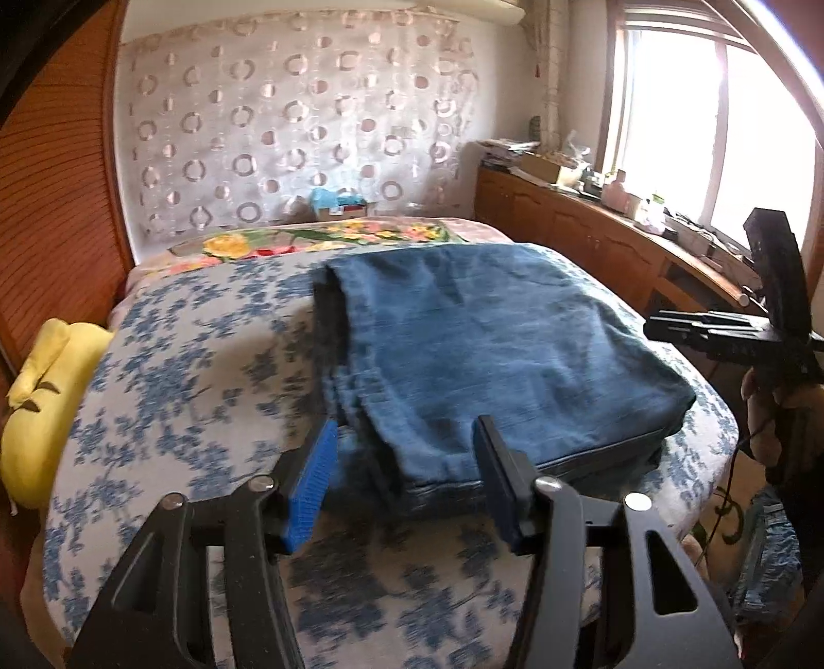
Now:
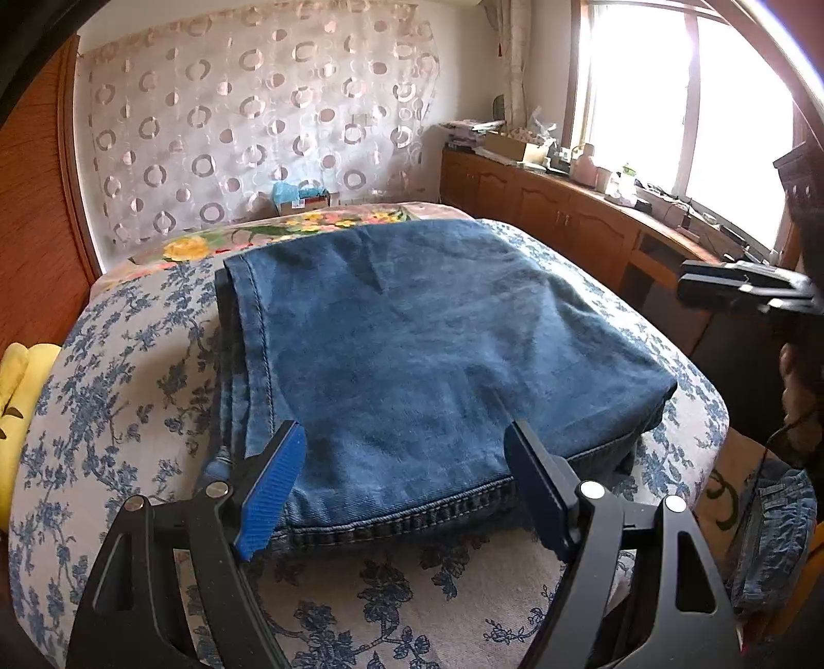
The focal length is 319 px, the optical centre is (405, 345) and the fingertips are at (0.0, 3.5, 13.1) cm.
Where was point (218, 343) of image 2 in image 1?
[312, 337]
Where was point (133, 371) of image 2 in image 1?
[213, 356]
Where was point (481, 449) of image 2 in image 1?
[558, 431]
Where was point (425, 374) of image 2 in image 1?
[512, 374]
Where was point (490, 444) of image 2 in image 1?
[563, 429]
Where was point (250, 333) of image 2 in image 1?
[358, 330]
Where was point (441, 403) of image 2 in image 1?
[527, 396]
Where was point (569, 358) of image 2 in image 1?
[615, 370]
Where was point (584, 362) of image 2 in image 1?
[626, 374]
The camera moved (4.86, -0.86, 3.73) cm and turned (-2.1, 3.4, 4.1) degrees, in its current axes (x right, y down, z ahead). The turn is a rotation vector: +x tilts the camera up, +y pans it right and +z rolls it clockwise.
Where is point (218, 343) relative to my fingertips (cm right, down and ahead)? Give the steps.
Same point in image 1: (312, 337)
Lens distortion: too large to triangulate
Estimated depth ≈ 23.2 cm
Right of the camera ≈ -15.5 cm
Down from the camera ≈ -0.1 cm
From the fingertips = (right, down, depth) - fingertips = (-15.5, -0.1, 23.2) - (0.0, 3.5, 13.1) = (-15.5, -3.6, 10.1) cm
Between the fingers? no
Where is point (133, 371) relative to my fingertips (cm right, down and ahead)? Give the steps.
Same point in image 1: (213, 356)
Lens distortion: too large to triangulate
Estimated depth ≈ 19.8 cm
Right of the camera ≈ -23.3 cm
Down from the camera ≈ 2.2 cm
From the fingertips = (right, down, depth) - fingertips = (-23.3, 2.2, 19.8) - (0.0, 3.5, 13.1) = (-23.3, -1.3, 6.7) cm
Between the fingers? no
